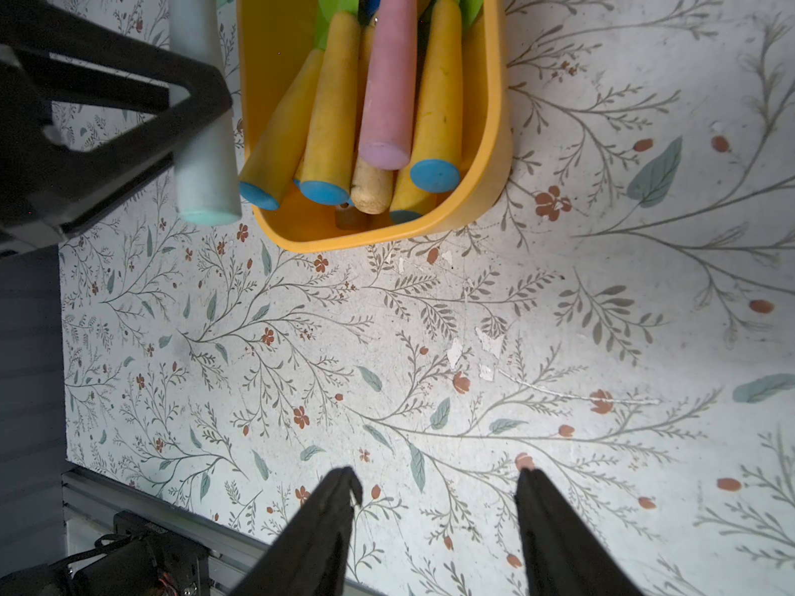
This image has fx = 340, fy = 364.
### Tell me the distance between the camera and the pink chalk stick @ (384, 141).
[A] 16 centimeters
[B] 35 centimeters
A

